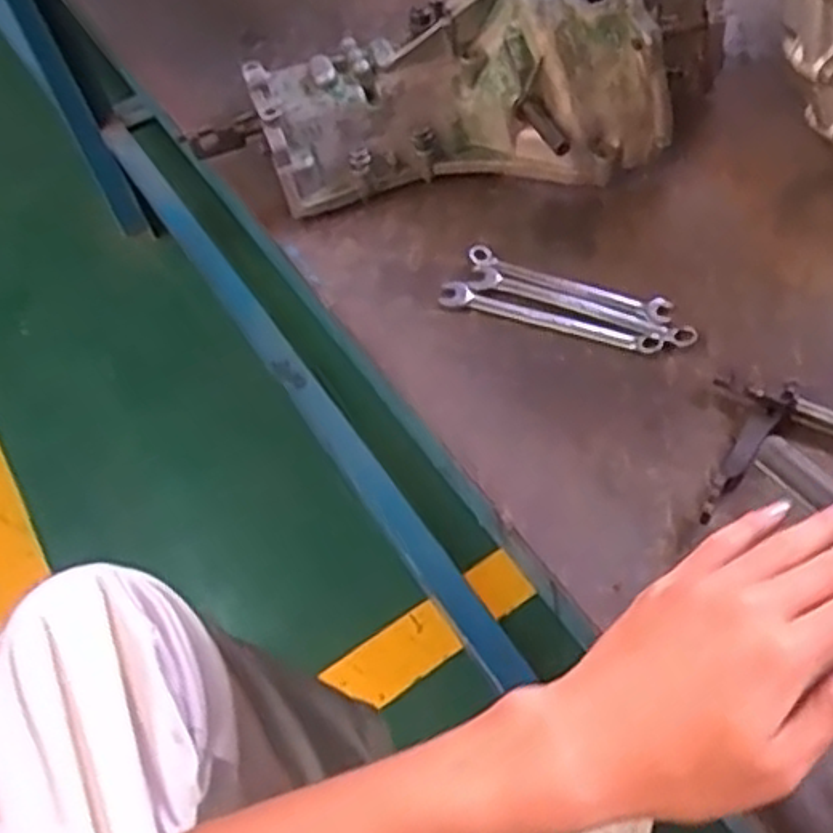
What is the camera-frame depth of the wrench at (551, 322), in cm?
64.3
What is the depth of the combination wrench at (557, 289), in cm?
67.2
